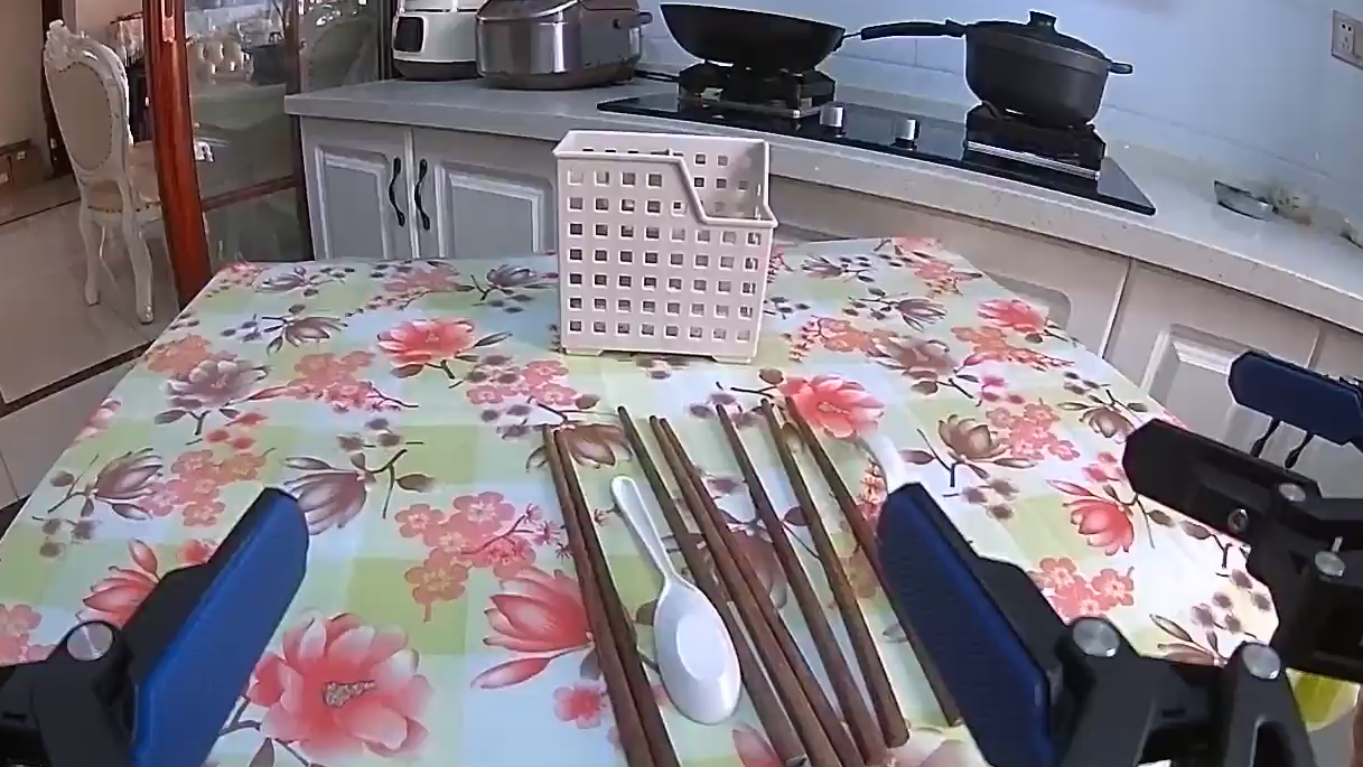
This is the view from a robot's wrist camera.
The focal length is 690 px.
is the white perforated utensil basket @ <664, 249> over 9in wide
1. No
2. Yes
1.
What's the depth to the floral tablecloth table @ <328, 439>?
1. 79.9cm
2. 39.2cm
2.
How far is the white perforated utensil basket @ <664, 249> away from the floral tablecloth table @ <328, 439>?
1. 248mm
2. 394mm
1.
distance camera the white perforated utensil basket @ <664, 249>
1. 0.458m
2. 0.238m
1.
